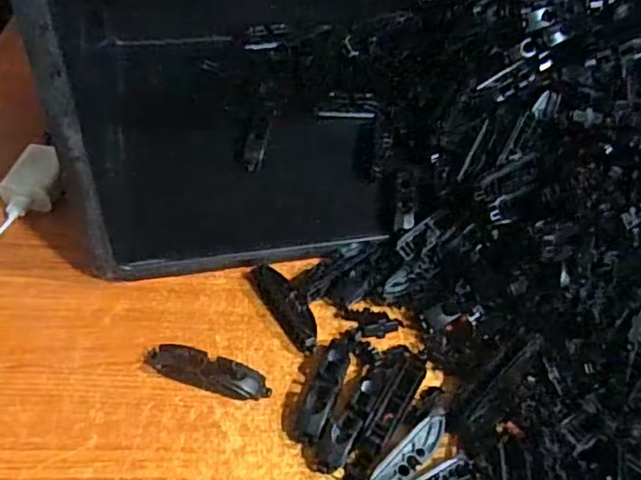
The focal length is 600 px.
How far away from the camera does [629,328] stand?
386mm

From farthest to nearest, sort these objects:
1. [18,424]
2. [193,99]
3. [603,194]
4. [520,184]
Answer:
[193,99], [520,184], [603,194], [18,424]

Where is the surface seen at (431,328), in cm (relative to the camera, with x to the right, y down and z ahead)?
(8.0, 6.4, 43.6)

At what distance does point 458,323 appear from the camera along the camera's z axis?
1.427 ft

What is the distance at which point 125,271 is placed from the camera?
44.4 centimetres

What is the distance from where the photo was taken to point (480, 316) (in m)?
0.430

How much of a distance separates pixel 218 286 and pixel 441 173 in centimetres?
21.0

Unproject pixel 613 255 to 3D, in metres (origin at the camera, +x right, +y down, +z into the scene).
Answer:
(0.191, 0.010, 0.393)

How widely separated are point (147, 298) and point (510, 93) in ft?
1.176

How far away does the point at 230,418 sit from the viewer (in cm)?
38.8

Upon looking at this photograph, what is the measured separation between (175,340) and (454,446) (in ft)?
0.657

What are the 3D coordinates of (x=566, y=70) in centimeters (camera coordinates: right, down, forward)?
(21.9, -15.1, 53.9)

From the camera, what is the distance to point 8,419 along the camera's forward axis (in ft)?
1.222

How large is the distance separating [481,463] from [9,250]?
1.218 feet

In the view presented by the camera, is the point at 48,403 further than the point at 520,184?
No

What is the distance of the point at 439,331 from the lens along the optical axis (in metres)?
0.437

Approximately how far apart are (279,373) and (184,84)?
0.315 meters

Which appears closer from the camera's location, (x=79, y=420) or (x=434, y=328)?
(x=79, y=420)

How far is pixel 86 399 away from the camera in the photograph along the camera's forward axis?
0.388 m

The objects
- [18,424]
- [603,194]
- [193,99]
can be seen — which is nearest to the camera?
[18,424]

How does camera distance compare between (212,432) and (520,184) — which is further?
(520,184)

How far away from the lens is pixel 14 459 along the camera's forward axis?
35.6 centimetres

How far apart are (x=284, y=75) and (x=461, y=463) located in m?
0.403
